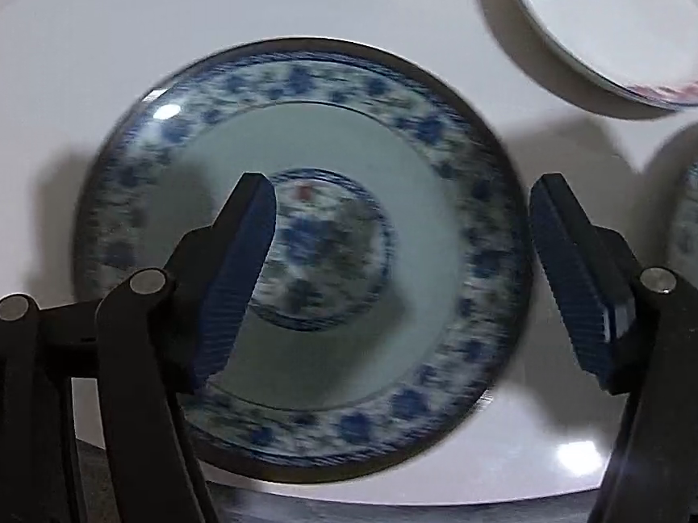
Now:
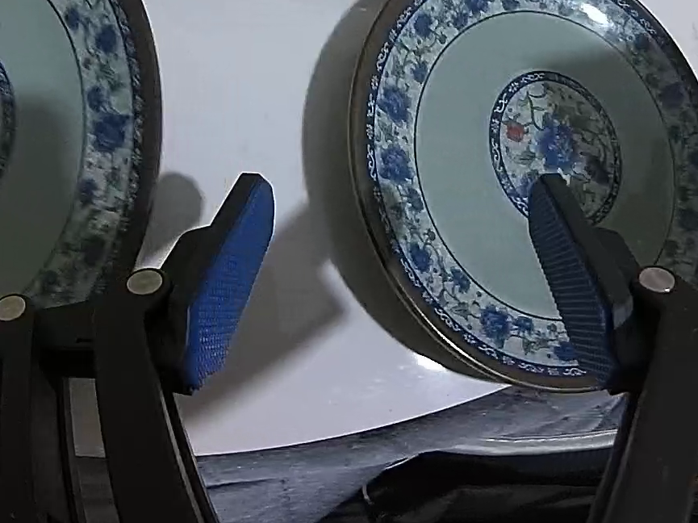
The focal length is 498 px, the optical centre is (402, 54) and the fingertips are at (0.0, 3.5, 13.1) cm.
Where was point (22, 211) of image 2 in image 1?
[402, 319]
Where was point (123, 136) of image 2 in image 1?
[501, 267]
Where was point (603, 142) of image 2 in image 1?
out of view
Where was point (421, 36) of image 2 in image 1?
out of view
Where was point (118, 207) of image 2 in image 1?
[498, 319]
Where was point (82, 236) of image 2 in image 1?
[461, 340]
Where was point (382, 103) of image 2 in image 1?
[677, 242]
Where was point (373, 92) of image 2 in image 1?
[671, 234]
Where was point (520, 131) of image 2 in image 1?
out of view
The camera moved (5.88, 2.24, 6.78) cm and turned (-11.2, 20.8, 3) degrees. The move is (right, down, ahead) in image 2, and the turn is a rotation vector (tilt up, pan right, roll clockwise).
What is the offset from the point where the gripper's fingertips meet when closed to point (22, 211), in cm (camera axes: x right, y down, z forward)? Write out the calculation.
Same point in image 1: (402, 319)
Lens distortion: too large to triangulate
Depth: about 11.9 cm
Right of the camera: about -12.2 cm
Down from the camera: about 5.0 cm
From the fingertips = (right, down, depth) - fingertips = (-12.2, 5.0, 11.9) - (0.0, 3.5, 13.1) = (-12.2, 1.5, -1.2) cm
Would closing now pinch that exact spot? no
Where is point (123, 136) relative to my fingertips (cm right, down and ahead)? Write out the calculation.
Same point in image 1: (501, 267)
Lens distortion: too large to triangulate
Depth: about 13.5 cm
Right of the camera: about -8.6 cm
Down from the camera: about 2.5 cm
From the fingertips = (right, down, depth) - fingertips = (-8.6, 2.5, 13.5) - (0.0, 3.5, 13.1) = (-8.6, -1.0, 0.4) cm
Would closing now pinch that exact spot? no
